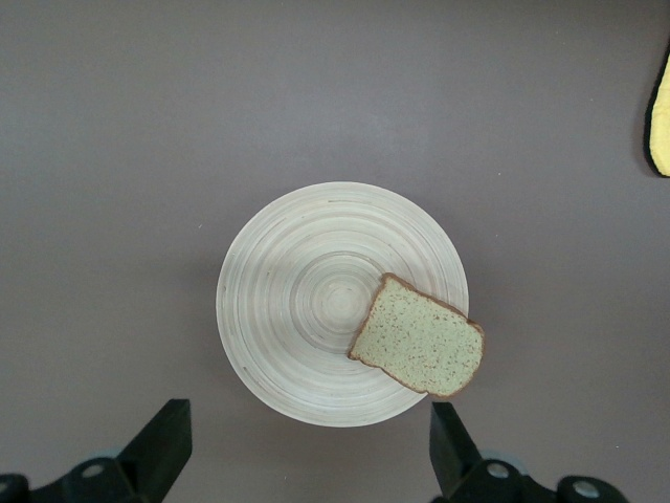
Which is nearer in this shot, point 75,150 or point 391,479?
point 75,150

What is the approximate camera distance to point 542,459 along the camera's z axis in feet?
1.81

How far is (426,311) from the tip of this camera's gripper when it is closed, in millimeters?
327

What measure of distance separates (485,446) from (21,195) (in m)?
0.67

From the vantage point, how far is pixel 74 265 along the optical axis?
0.50 m

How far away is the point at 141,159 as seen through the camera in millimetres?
481

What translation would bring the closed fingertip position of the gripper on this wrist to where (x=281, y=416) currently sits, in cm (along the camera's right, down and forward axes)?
(-6.6, 15.2, 37.7)

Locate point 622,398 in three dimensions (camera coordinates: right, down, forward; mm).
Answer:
(380, 191, 538)

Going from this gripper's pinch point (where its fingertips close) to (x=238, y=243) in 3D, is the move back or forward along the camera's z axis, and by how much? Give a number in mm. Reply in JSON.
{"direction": "forward", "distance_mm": 300}

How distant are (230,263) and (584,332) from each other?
1.497 ft

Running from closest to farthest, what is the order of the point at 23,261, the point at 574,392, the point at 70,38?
the point at 70,38
the point at 23,261
the point at 574,392

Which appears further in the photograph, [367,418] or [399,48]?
[367,418]

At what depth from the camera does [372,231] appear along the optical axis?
482 millimetres

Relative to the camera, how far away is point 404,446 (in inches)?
21.67

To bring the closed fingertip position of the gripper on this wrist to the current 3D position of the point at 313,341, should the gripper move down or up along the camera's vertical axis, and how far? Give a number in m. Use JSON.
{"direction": "down", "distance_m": 0.045}

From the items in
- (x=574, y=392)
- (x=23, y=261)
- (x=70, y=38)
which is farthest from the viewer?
(x=574, y=392)

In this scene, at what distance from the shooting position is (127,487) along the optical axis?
0.317ft

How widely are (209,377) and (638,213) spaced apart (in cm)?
58.1

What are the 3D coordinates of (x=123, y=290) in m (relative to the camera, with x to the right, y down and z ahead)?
(-0.270, 0.044, 0.506)

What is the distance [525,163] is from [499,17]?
0.556 ft

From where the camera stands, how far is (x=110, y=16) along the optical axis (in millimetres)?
455

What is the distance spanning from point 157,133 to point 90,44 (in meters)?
0.12

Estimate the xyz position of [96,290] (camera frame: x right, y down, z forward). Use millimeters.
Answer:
(-303, 44, 506)

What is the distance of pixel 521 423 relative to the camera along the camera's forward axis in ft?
1.78

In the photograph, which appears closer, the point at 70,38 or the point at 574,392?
the point at 70,38

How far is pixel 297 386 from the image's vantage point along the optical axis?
0.51 m

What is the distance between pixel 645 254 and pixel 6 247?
795 mm
